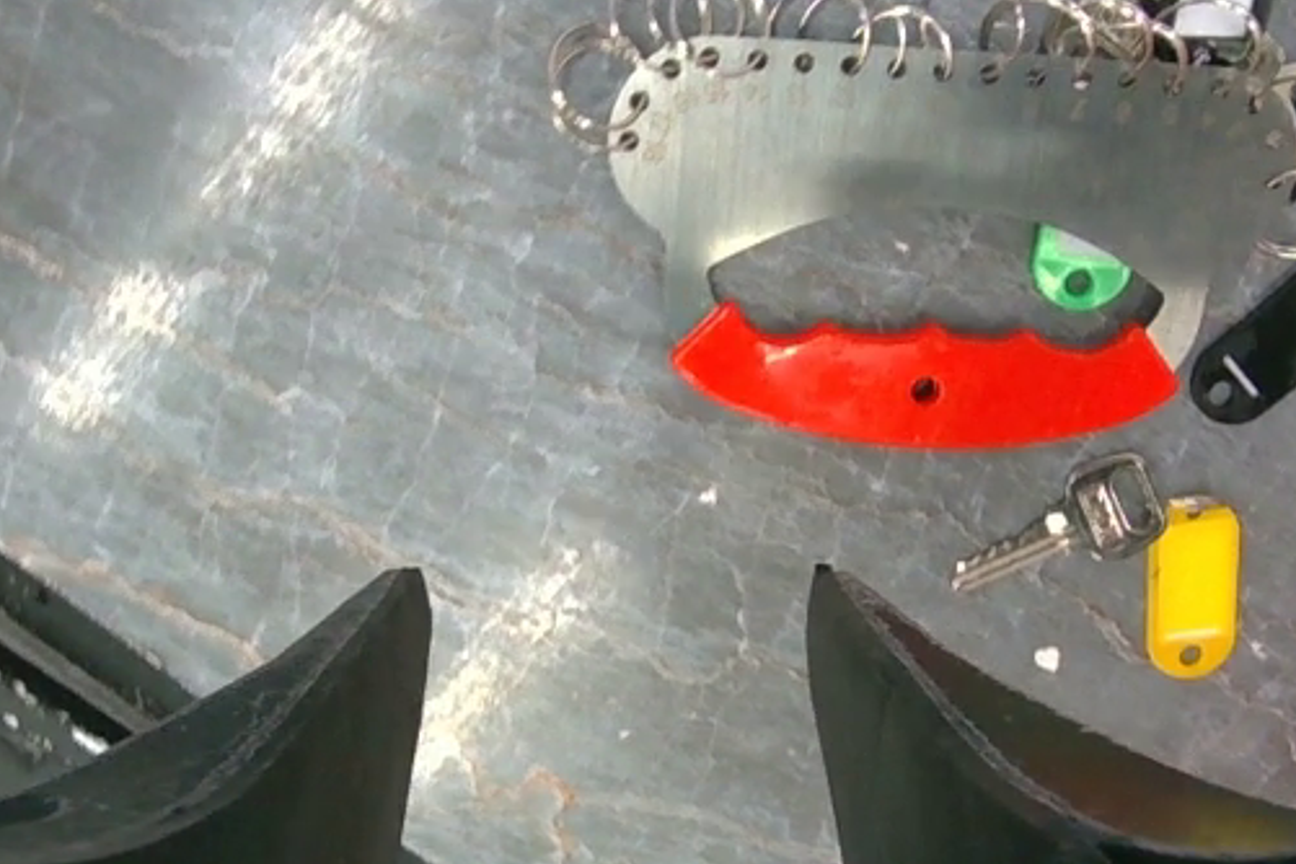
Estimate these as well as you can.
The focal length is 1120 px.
### Is the yellow-tagged key less than 0.98 centimetres wide? True or false?
false

### To be centred horizontally in the shot, must the yellow-tagged key move to the right or to the left?
left

